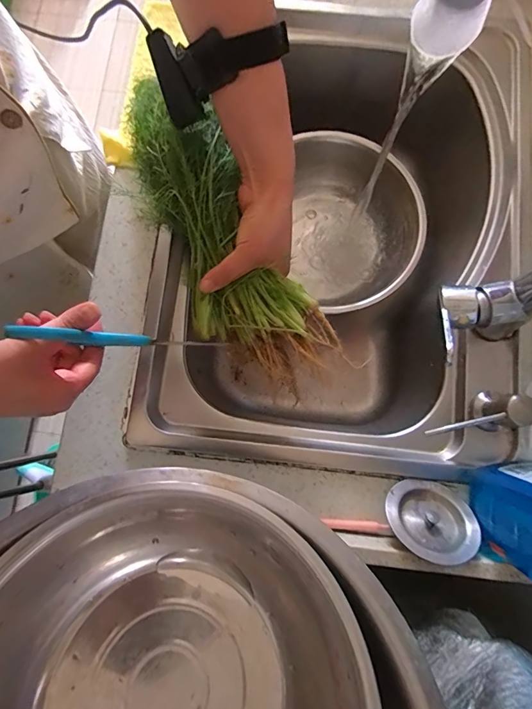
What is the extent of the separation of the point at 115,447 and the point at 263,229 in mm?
272

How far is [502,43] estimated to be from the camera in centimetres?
47.9

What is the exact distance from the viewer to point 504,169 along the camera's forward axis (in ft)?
1.53

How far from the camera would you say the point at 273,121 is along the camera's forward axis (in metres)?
0.32

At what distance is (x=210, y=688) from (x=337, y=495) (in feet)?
0.64

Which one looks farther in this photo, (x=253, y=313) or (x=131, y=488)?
(x=253, y=313)

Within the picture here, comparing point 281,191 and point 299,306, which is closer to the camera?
point 281,191

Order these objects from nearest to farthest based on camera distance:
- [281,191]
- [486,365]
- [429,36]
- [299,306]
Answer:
[429,36], [281,191], [299,306], [486,365]

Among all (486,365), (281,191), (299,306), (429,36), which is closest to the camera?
(429,36)

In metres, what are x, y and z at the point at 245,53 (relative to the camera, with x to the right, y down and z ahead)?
(-0.016, -0.236, 0.305)

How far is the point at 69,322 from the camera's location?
306mm

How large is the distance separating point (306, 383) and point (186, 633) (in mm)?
355

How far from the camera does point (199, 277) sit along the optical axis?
0.39m

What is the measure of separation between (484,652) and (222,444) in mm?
278

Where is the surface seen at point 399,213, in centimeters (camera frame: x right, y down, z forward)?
(19.4, -20.7, 56.8)

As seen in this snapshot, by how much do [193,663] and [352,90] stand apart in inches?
28.13

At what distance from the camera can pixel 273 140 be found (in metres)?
0.33

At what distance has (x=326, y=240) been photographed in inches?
22.77

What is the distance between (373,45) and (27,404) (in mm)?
586

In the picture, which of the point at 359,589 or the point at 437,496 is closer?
the point at 359,589

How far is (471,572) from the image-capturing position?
348mm

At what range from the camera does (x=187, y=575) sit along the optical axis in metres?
0.35

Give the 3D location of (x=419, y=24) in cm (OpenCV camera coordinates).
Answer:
(10.0, -21.5, 25.3)
